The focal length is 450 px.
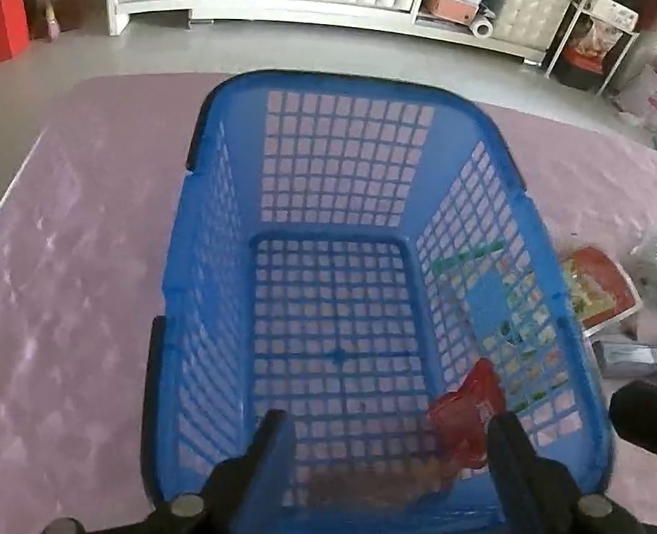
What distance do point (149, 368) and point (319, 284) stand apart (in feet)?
0.622

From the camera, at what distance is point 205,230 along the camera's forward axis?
0.210m

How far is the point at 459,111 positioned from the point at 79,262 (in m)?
0.300

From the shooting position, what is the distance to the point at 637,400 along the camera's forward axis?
0.093m

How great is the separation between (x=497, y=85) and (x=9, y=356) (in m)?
1.617

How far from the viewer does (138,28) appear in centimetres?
141.9

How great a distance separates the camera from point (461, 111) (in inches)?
10.71

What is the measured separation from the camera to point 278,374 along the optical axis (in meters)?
0.282

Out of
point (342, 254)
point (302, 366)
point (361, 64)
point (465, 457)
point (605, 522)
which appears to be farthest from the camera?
point (361, 64)

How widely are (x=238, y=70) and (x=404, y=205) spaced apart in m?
1.147

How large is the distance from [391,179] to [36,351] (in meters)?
0.289

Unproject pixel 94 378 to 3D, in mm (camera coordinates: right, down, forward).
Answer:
(-159, 71, 263)

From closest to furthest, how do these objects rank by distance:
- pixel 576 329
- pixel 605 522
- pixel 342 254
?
pixel 605 522, pixel 576 329, pixel 342 254

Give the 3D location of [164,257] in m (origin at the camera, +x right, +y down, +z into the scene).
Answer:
(-0.126, -0.008, 0.325)

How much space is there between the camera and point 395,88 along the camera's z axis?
0.271m

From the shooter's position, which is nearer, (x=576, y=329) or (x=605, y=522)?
(x=605, y=522)

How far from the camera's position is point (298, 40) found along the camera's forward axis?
1.429m

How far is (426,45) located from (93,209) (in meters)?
1.544

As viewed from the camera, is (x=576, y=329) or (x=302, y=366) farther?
(x=302, y=366)

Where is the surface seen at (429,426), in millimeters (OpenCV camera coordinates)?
(63, 103, 269)

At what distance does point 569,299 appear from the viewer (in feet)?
0.611

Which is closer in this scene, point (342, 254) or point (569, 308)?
point (569, 308)

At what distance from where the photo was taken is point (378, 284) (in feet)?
1.092
